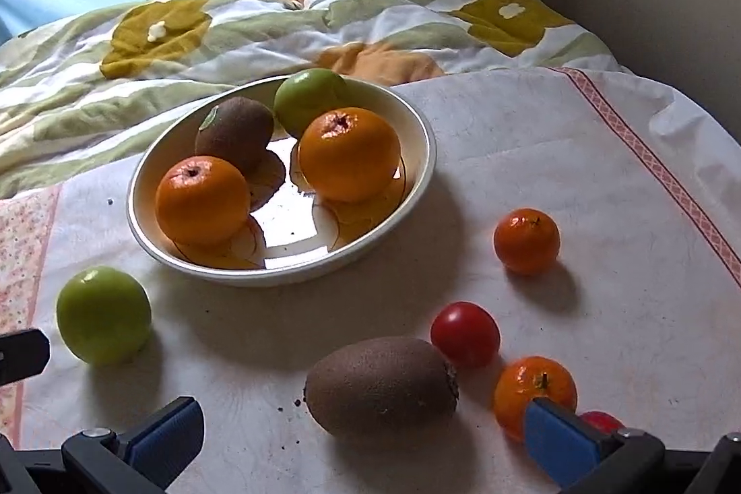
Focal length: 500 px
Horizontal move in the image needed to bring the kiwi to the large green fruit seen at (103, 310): left.
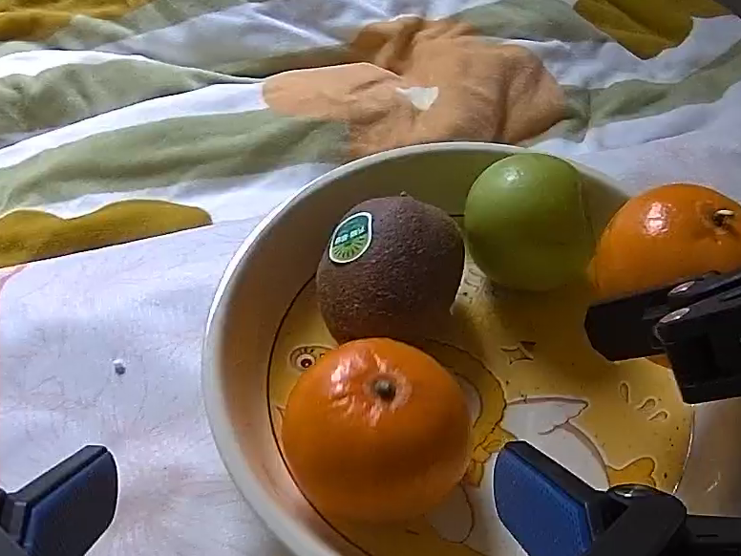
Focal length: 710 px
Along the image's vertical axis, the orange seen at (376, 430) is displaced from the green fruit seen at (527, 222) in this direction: down.
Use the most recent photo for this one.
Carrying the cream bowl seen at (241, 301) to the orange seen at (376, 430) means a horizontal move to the right in the frame.
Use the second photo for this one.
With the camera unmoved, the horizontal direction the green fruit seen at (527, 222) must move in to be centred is left.
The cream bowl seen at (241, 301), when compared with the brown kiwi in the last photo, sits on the left.
